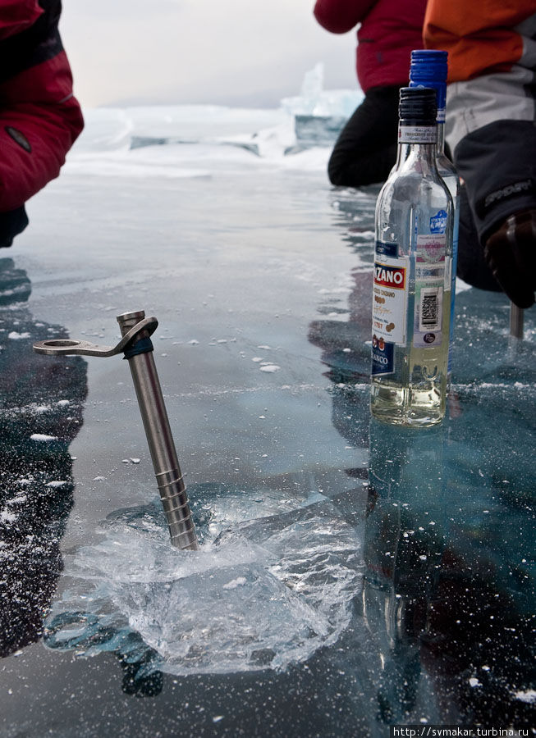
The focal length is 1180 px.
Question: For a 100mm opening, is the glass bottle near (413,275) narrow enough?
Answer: Yes

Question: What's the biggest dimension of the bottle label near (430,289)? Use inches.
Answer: 3.8in

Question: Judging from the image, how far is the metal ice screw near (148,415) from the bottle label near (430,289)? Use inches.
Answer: 11.5in

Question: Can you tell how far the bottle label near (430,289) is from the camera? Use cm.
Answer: 100.2cm

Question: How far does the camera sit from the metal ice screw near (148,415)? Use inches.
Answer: 33.3in

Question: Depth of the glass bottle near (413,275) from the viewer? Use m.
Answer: 1.003m

